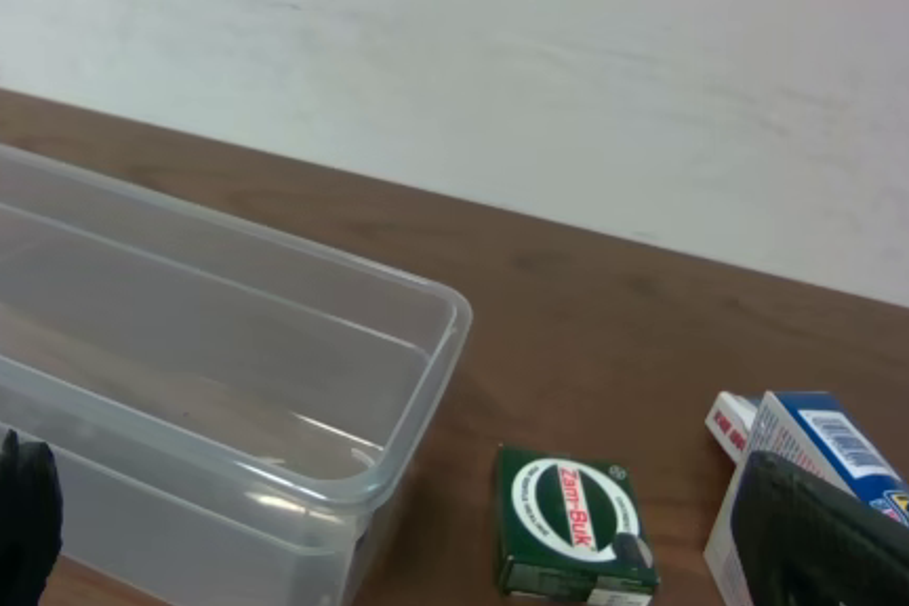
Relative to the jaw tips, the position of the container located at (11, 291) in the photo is higher.
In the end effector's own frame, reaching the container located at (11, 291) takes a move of 22 cm to the left, 10 cm down and 26 cm forward.
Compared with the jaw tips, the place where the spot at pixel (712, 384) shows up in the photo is higher.
